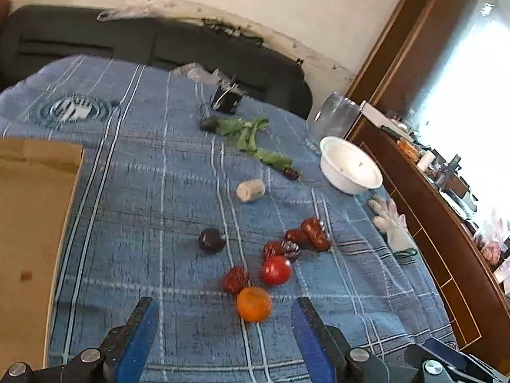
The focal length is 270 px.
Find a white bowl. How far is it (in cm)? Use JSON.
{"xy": [346, 157], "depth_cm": 52.6}
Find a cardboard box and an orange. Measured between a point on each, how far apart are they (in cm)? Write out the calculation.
Cardboard box: at (0, 216), depth ≈ 18.3 cm
Orange: at (254, 304), depth ≈ 21.4 cm
Gap in the image plane ≈ 24.3 cm
Depth gap = 21.4 − 18.3 = 3.1 cm
Total distance = √(gap in the image plane² + depth gap²) = √(24.3² + 3.1²) = 24.5 cm
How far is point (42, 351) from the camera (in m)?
0.135
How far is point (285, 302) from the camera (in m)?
0.256
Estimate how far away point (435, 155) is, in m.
0.779
